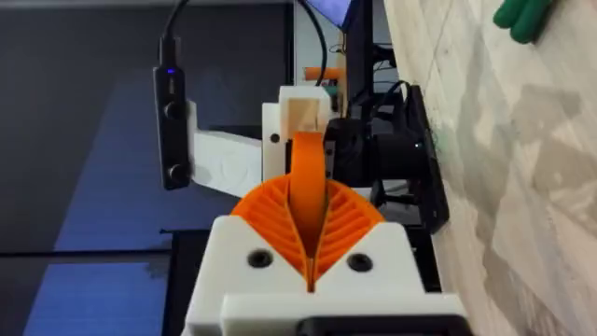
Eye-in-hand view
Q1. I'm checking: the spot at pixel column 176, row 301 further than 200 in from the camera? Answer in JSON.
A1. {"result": false}

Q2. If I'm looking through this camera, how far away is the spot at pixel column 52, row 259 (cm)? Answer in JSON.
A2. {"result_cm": 219.1}

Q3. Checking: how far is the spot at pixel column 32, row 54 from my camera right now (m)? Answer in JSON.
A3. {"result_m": 2.483}

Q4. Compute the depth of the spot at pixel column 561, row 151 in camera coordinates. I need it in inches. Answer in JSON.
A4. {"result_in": 8.4}

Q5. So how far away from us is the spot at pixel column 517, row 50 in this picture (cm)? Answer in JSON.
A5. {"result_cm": 25.6}

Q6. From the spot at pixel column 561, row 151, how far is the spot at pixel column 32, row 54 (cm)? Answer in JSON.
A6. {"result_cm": 321.3}

